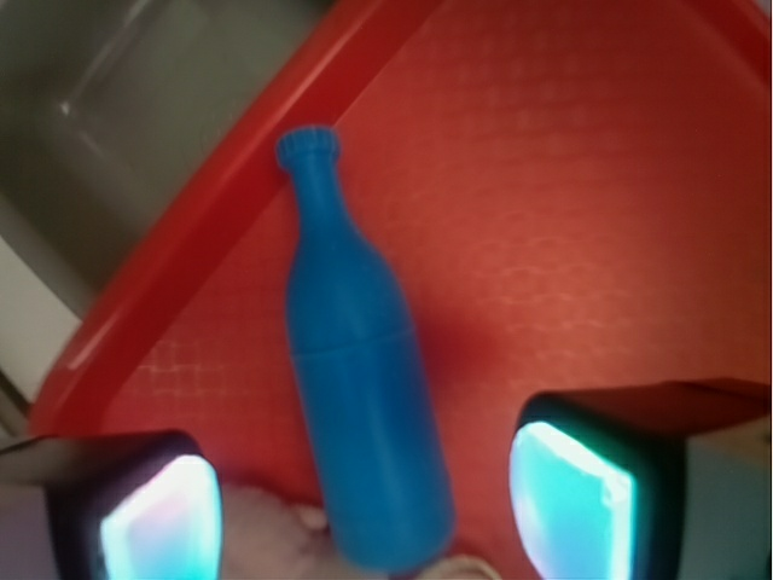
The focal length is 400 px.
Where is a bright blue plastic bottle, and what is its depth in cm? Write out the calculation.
Pixel: (356, 398)
Edge pixels: (293, 364), (415, 336)
Size in the image = √((415 - 293)² + (364 - 336)²) = 125 px
Physical size ≈ 3.5 cm
Depth = focal length · physical size / size in the image = 400 · 3.5 / 125 = 11.2 cm
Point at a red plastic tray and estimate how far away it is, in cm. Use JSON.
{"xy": [581, 181], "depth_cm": 12.6}
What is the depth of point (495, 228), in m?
0.129
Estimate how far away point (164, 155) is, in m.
0.146
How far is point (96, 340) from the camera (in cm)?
13.2
